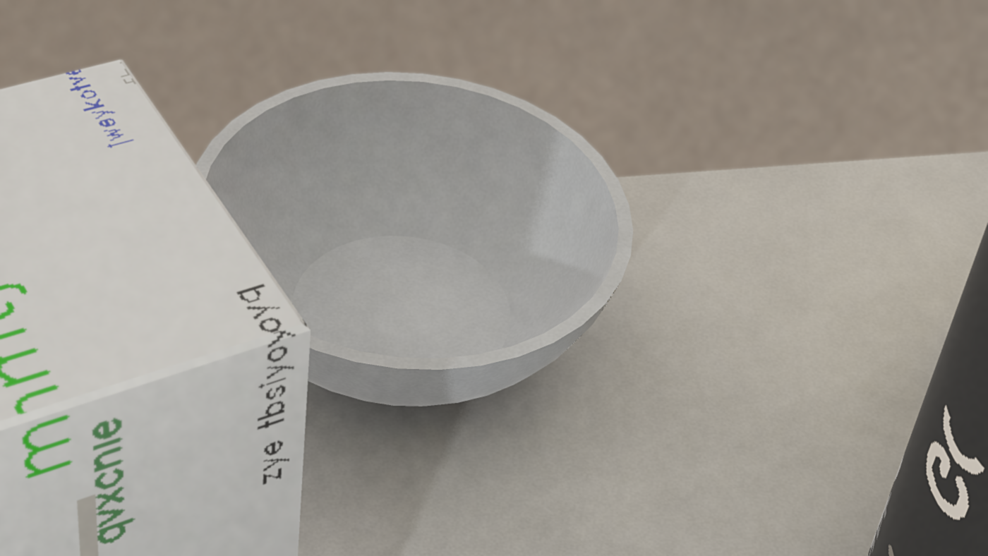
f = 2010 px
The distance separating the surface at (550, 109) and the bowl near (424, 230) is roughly 418 millimeters.
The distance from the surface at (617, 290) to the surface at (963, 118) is 512 millimeters.
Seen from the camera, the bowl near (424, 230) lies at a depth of 449 millimeters.
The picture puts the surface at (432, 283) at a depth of 439 millimeters.
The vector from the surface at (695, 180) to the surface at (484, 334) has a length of 80 millimeters.
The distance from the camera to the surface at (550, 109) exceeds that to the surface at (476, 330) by 432 millimeters.
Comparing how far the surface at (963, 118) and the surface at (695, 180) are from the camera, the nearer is the surface at (695, 180).
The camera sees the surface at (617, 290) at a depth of 449 millimeters.
